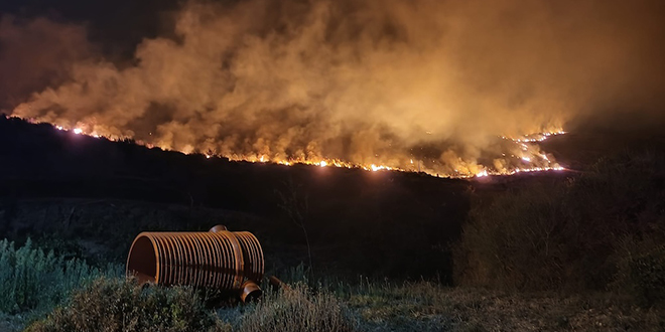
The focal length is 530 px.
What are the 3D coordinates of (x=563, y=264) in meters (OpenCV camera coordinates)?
(5.73, 2.43, 13.07)

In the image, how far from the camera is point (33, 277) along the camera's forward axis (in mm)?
9188

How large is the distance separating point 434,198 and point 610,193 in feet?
49.9

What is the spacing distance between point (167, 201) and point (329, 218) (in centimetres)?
850

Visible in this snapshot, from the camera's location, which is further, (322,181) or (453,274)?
(322,181)

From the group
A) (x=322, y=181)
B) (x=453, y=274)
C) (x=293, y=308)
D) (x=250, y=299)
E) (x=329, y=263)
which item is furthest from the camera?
(x=322, y=181)

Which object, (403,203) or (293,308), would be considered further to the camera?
(403,203)

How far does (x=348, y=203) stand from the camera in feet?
96.1

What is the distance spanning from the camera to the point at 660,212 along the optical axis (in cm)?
1253

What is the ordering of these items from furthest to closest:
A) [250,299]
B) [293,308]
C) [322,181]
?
[322,181] → [250,299] → [293,308]

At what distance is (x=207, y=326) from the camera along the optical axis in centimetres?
612

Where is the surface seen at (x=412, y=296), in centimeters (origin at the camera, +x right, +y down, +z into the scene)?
(164, 267, 1080)

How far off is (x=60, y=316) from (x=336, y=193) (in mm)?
25343

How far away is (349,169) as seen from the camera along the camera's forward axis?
33875 millimetres

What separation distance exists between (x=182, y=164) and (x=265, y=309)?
27154 millimetres

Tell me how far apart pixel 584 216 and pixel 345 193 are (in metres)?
18.4

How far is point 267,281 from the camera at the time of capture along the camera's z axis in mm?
11516

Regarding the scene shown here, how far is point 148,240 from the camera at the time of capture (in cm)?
1132

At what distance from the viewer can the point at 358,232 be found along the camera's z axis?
24.8 m

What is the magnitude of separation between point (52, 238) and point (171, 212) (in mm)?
9656

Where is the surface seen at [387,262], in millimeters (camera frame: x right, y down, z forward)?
(2169, 3800, 20844)

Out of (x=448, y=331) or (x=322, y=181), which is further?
(x=322, y=181)

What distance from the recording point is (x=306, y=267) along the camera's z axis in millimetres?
19312
